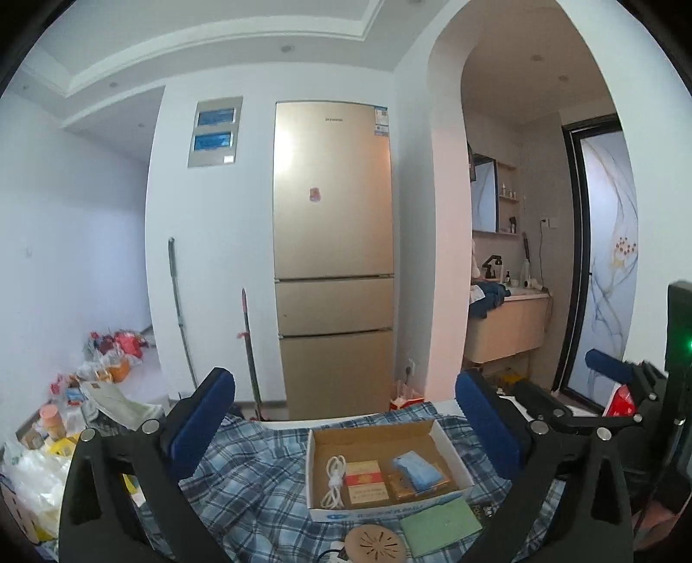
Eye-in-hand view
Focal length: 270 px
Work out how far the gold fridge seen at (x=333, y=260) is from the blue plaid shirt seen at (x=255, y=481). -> 90 cm.
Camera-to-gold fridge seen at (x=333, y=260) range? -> 111 cm.
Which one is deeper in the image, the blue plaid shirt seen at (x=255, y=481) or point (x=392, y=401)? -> Point (x=392, y=401).
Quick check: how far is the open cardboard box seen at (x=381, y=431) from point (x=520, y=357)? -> 217 cm.
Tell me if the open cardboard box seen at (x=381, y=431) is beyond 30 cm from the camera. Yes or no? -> Yes.
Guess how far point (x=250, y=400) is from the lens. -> 167 cm.
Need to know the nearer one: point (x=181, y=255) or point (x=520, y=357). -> Point (x=181, y=255).
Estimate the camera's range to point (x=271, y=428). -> 49 cm.
